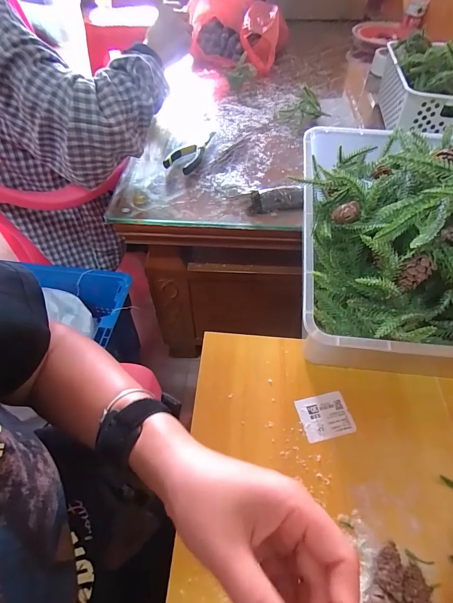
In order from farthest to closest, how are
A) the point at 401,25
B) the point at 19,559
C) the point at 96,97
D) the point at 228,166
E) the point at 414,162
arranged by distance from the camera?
the point at 401,25, the point at 228,166, the point at 96,97, the point at 414,162, the point at 19,559

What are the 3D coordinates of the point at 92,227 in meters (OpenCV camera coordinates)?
(-0.329, -0.183, 0.803)

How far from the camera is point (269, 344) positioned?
1.422 feet

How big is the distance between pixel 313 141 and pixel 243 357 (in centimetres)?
29.8

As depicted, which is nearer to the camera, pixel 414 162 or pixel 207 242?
pixel 414 162

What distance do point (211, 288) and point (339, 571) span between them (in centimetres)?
59.7

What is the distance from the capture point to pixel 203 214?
546 mm

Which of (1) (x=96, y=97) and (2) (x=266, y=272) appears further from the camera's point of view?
(2) (x=266, y=272)

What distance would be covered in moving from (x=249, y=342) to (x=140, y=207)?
309 mm

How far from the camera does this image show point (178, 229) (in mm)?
557

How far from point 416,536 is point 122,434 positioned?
29.8 cm

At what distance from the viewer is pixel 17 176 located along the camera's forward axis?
67.1 centimetres

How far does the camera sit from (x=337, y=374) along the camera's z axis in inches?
16.27

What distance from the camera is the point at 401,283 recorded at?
288 millimetres

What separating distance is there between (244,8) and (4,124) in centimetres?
97.9

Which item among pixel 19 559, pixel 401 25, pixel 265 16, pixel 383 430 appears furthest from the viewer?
pixel 401 25

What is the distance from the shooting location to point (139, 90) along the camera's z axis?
1.743 ft

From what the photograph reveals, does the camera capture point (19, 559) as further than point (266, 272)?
No

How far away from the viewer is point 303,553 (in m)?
0.178

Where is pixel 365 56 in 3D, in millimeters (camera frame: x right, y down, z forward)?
(455, -801, 1067)

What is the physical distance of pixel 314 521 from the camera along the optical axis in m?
0.169

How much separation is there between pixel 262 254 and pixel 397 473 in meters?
0.440

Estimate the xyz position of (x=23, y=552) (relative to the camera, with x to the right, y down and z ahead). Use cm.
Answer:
(-11.0, 13.6, 17.7)
